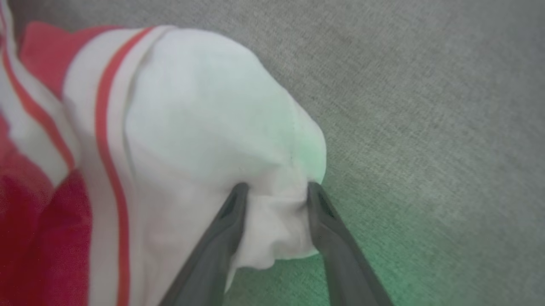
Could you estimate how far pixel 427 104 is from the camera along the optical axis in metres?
0.096

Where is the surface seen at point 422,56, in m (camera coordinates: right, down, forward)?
(0.074, -0.047, 0.100)

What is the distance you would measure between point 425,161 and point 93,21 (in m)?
0.172

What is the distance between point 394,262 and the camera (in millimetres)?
87

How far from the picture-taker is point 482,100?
0.321ft

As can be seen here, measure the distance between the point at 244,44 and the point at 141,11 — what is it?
54 millimetres

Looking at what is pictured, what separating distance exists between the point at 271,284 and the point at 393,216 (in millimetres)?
59

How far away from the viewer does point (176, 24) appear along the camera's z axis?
100 mm

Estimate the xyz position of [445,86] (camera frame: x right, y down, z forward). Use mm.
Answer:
(83, -32, 98)

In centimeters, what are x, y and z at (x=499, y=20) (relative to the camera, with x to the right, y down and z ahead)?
(12.7, -7.4, 10.8)

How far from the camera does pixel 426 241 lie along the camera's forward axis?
0.088 m

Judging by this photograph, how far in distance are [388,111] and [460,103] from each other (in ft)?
0.122

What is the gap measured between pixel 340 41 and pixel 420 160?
0.066 metres

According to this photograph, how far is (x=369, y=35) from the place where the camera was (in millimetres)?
101

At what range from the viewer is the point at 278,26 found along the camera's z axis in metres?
0.100

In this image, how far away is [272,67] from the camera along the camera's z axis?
0.317 feet

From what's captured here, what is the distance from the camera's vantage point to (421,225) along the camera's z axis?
89 millimetres

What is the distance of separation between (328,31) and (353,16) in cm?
1.6
